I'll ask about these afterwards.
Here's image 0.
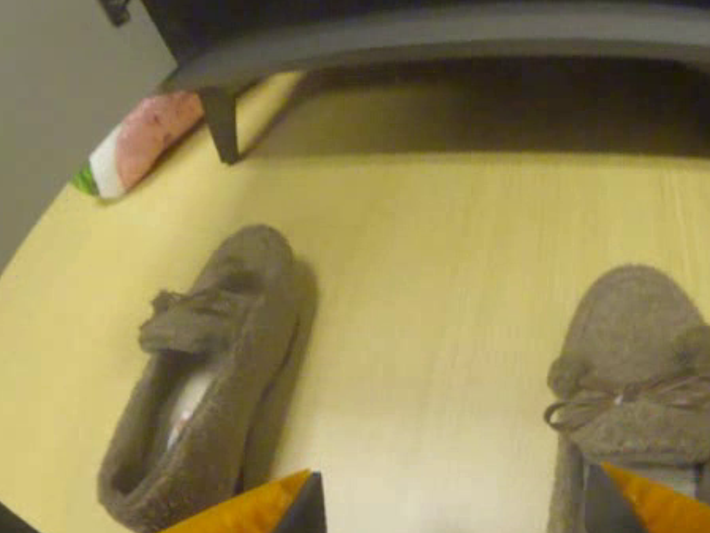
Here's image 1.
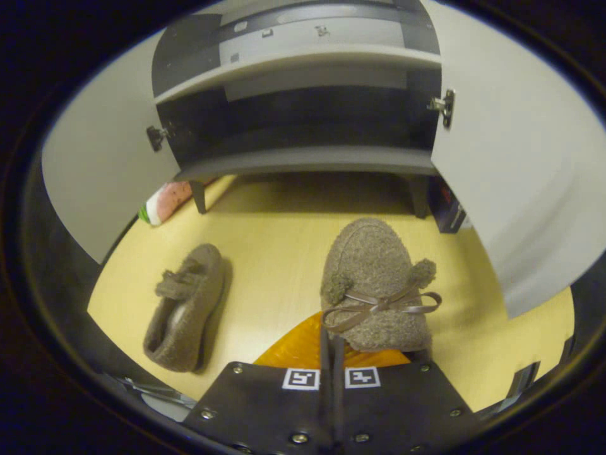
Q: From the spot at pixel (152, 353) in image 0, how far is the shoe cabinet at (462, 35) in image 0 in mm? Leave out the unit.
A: 316
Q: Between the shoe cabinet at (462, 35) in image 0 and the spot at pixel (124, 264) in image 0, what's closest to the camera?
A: shoe cabinet at (462, 35) in image 0
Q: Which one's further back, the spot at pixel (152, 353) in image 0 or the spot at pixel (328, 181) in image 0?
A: spot at pixel (328, 181) in image 0
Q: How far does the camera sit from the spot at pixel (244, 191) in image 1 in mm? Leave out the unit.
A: 522
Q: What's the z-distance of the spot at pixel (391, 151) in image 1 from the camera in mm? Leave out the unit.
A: 313
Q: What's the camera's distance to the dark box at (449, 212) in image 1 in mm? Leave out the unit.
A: 299
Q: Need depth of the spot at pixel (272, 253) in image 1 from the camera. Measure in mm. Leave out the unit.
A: 361
